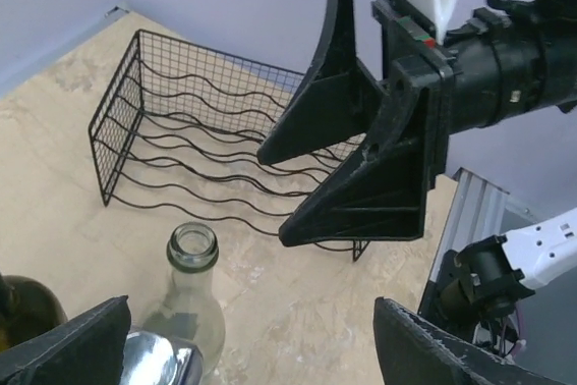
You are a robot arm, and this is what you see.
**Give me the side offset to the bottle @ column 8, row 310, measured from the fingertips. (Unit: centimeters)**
17.0 left

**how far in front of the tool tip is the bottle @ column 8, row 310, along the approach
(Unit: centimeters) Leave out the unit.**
7.6

